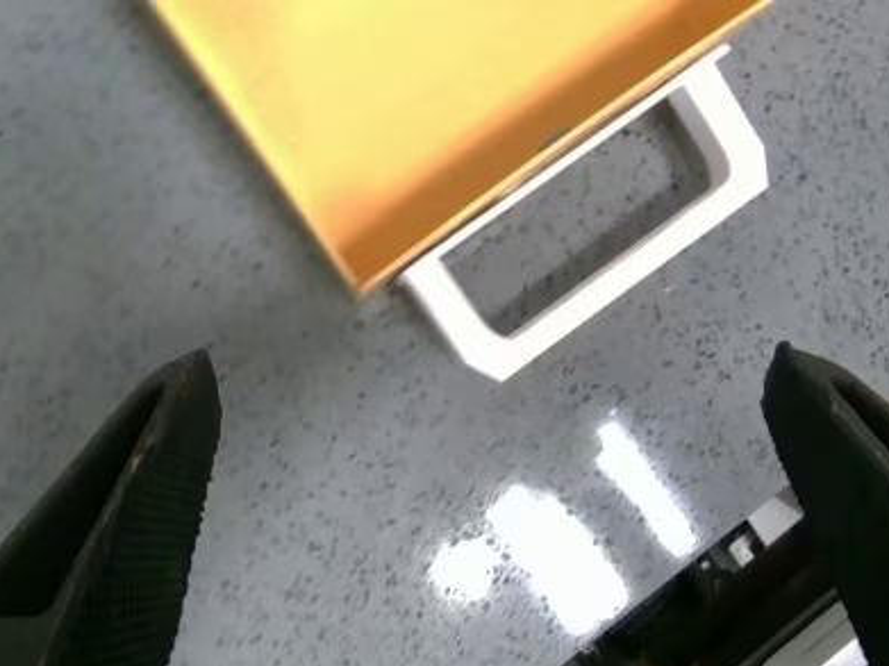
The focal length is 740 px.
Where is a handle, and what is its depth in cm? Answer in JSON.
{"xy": [496, 353], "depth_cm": 28.4}
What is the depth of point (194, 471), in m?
0.108
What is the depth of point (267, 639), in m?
0.309
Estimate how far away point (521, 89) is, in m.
0.310
